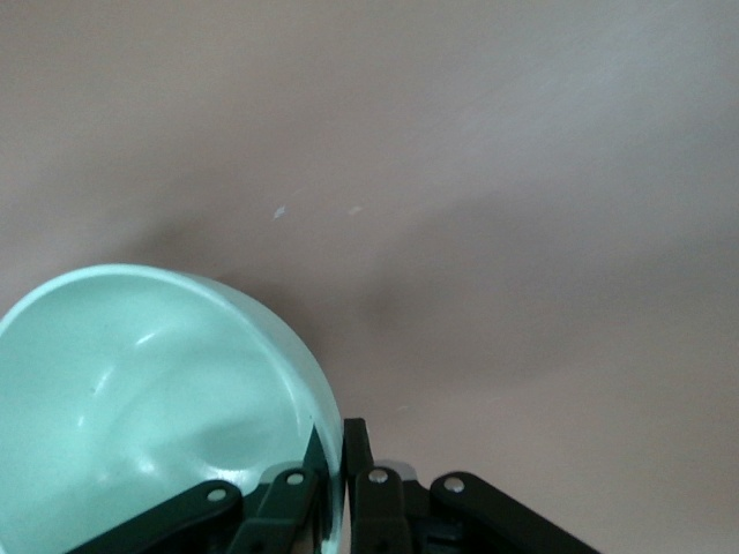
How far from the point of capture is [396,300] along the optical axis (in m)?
0.331

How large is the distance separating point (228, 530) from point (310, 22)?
0.316 meters

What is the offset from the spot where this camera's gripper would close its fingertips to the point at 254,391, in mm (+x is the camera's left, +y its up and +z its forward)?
(37, 14, 18)

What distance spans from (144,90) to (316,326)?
8.64 inches

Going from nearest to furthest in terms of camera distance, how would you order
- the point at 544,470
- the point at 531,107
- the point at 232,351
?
1. the point at 232,351
2. the point at 531,107
3. the point at 544,470

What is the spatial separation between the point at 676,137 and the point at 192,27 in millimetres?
344

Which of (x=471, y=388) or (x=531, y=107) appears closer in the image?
(x=531, y=107)

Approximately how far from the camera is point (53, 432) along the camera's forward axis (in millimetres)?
170

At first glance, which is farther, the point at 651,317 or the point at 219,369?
the point at 651,317

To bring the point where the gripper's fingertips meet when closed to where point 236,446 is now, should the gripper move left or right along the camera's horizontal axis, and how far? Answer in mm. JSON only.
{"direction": "left", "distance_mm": 46}

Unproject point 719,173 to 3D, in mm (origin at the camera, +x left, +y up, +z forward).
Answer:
(-226, 68, 288)

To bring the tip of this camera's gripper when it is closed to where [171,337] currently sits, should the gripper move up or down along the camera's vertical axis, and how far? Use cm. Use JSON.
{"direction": "up", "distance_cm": 3.6}

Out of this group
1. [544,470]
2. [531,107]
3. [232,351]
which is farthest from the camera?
[544,470]

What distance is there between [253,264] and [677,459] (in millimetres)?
339

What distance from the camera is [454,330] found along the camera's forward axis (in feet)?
1.076

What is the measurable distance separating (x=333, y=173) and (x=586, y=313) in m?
0.204

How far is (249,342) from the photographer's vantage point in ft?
0.576

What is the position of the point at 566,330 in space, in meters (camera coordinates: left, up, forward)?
(-0.136, -0.037, 0.313)

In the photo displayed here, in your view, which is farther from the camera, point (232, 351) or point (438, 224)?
point (438, 224)

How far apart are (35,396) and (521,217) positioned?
0.283 metres

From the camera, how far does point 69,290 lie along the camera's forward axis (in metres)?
0.147

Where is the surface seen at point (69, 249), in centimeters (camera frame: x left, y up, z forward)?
(24.6, 2.4, 36.0)

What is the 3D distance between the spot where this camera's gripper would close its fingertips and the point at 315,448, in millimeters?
29

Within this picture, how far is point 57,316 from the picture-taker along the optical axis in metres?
0.154

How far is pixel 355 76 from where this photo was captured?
1.024 feet

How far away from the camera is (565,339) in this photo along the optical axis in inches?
12.37

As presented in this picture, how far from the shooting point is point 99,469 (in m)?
0.179
